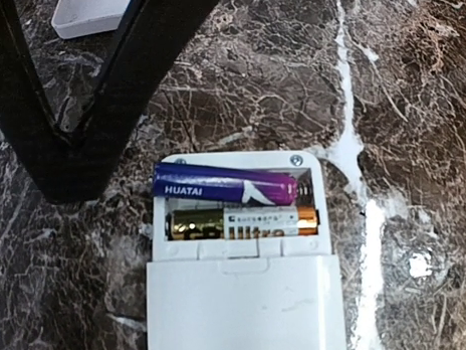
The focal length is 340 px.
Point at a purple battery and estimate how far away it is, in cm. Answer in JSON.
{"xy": [179, 180], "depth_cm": 9.8}
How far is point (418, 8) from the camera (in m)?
0.153
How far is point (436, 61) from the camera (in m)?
0.141
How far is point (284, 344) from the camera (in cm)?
8.7
